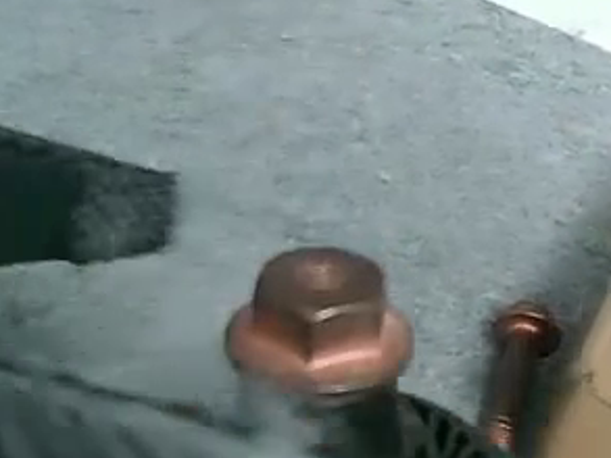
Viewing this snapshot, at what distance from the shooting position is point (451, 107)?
0.433 m

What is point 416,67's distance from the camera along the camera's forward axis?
45.9 centimetres

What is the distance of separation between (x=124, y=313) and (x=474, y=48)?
26.5 cm

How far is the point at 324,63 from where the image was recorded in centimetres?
44.8

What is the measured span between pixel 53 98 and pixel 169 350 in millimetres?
148

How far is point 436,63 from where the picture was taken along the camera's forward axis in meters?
0.466

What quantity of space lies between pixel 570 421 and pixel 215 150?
196mm

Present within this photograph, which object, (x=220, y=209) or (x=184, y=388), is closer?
(x=184, y=388)

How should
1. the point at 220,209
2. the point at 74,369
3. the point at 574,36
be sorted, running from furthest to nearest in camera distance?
the point at 574,36 > the point at 220,209 > the point at 74,369

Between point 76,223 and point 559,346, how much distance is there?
0.701ft

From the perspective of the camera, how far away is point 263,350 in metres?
0.106

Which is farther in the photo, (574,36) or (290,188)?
(574,36)

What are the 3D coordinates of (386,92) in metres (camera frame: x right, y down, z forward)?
(0.038, -0.064, 0.435)

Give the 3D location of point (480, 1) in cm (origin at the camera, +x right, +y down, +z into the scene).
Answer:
(10.0, -13.1, 53.3)

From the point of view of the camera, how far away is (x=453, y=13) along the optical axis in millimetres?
515

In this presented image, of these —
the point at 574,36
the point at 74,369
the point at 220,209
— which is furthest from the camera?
the point at 574,36

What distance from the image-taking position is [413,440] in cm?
11.1

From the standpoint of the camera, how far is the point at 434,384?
290 millimetres

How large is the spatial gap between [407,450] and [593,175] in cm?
31.9

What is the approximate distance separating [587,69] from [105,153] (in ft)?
0.853

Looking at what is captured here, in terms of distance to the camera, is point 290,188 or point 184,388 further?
point 290,188

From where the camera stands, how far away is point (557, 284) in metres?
0.340

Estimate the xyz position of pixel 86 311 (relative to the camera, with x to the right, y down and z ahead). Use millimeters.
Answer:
(-67, 25, 294)
